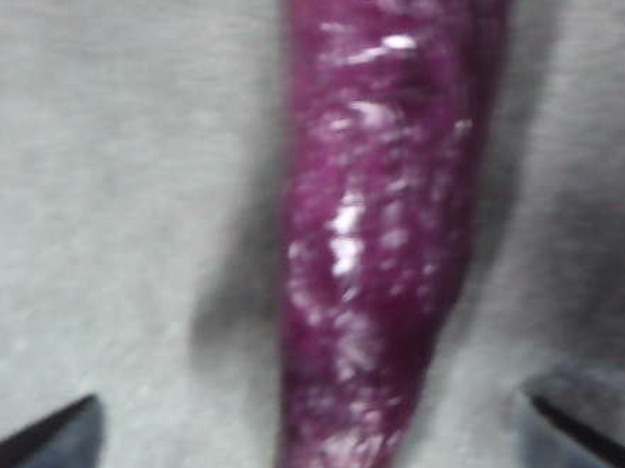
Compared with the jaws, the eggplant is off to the right.
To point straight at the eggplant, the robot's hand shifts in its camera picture up.
